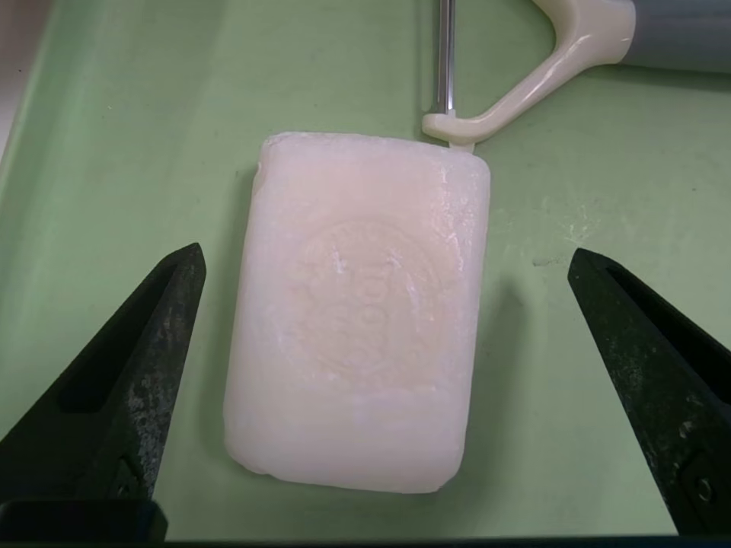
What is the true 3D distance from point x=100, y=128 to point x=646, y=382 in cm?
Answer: 15.4 centimeters
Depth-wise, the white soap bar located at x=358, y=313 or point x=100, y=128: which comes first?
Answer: The white soap bar located at x=358, y=313
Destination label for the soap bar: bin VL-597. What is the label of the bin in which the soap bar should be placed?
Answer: VL-597
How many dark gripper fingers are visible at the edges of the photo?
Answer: Two dark gripper fingers are visible.
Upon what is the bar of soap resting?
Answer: The bar of soap is resting on a green surface.
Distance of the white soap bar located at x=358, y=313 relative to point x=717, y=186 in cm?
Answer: 12.2 centimeters
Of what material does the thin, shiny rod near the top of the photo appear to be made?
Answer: The thin, shiny rod appears to be made of metal.
